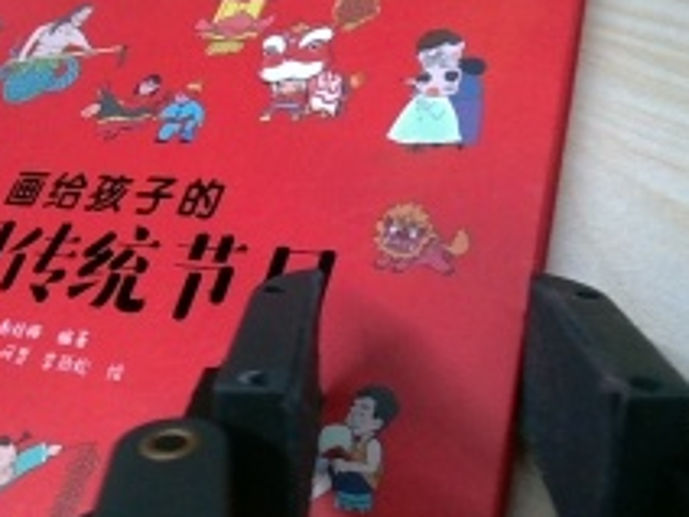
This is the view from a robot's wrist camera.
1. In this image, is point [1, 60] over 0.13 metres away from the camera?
Yes.
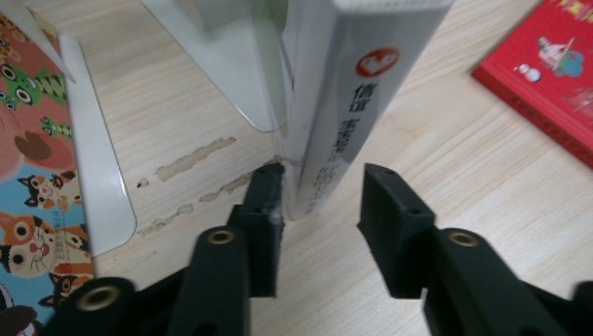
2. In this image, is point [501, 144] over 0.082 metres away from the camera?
Yes.
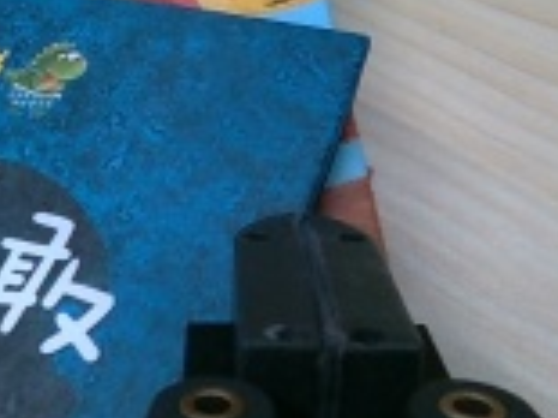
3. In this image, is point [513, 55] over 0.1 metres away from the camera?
Yes.
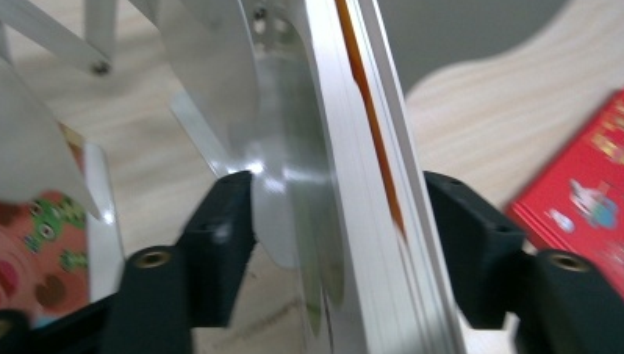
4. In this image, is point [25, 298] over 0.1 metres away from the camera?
Yes.
